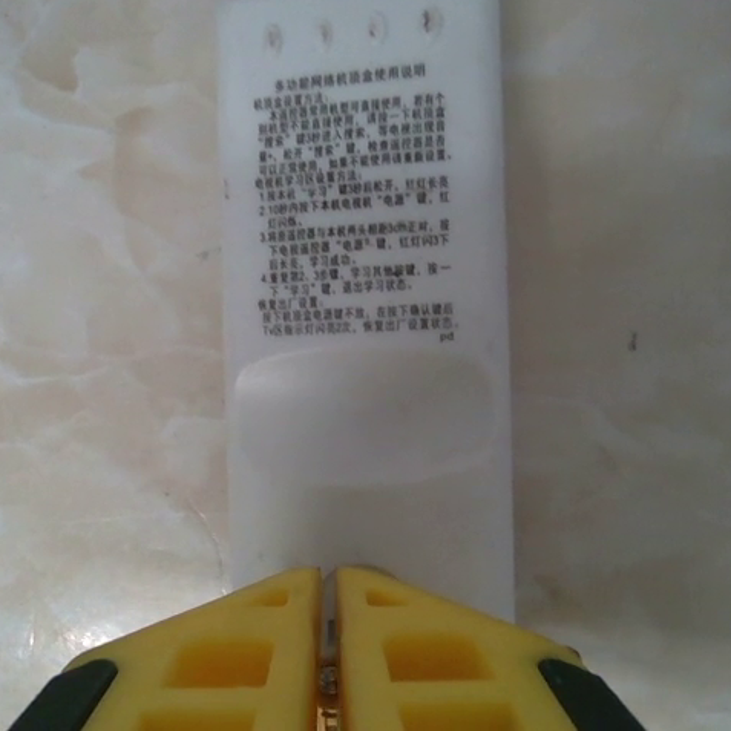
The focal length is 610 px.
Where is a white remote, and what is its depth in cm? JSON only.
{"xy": [360, 101], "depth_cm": 9.7}
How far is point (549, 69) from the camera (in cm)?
10.9
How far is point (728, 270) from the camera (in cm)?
10.5
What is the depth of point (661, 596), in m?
0.107
